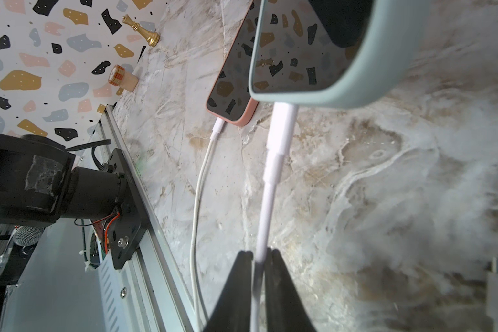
Fingertips to the phone located at (230, 102): how far in centimetres? Format: JSON
=> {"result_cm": 15.9}
